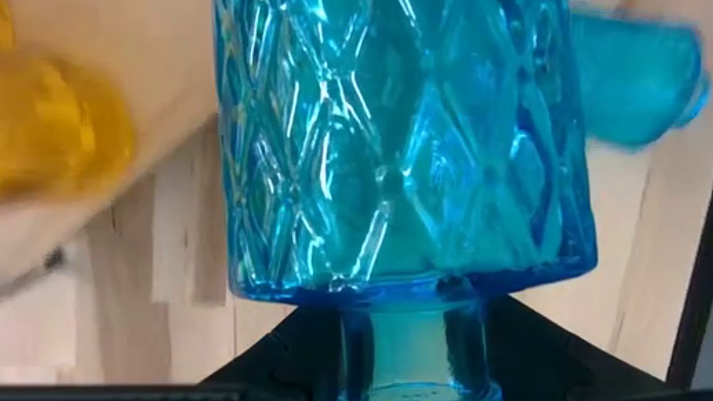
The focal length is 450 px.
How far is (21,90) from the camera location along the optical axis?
15.4 cm

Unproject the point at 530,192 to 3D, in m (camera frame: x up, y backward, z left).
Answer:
(0.001, -0.070, -0.028)

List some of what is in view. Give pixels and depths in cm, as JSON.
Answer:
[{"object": "diamond-cut teal vase", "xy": [397, 134], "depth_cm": 6.6}]

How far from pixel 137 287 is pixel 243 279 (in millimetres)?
232

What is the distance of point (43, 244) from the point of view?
0.722ft

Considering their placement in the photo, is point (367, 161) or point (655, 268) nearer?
point (367, 161)

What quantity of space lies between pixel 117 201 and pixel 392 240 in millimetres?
246

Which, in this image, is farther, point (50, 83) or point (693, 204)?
point (693, 204)

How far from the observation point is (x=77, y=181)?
0.611ft

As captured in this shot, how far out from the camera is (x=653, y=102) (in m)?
0.217

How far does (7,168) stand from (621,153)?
1.040 feet

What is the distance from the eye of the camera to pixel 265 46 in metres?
0.072

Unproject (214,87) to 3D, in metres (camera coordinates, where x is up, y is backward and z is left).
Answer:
(0.054, -0.218, 0.067)

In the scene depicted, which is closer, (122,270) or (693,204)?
(122,270)

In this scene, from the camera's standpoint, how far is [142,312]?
27.4cm

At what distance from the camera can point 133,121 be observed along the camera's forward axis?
215 mm

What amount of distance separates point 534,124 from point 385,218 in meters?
0.030

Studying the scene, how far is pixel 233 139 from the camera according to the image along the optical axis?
77 millimetres
